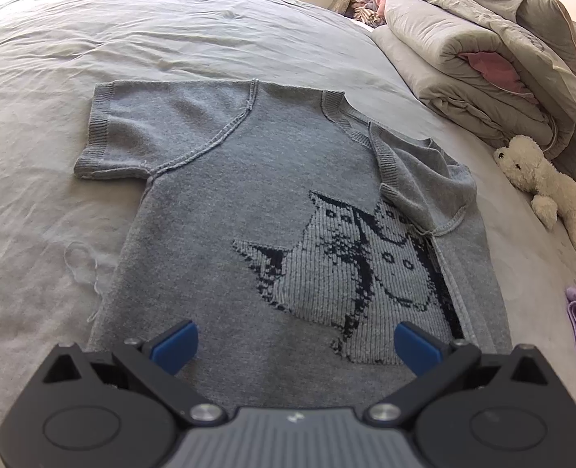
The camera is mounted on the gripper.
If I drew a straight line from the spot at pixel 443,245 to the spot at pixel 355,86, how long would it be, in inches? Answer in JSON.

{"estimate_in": 13.6}

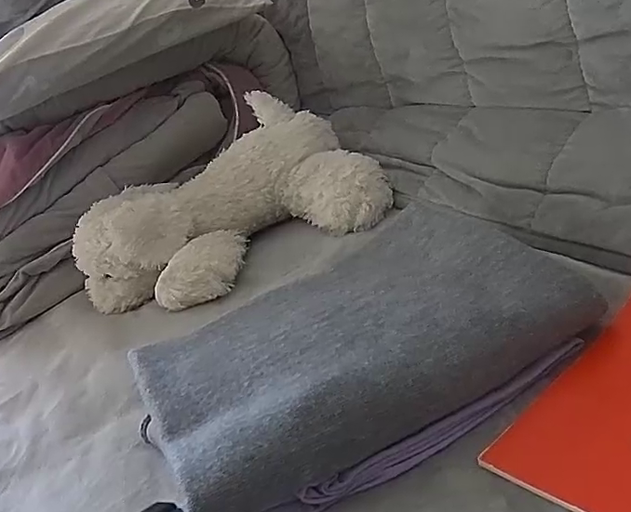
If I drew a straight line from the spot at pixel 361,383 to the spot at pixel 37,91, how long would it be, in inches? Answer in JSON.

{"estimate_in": 21.8}

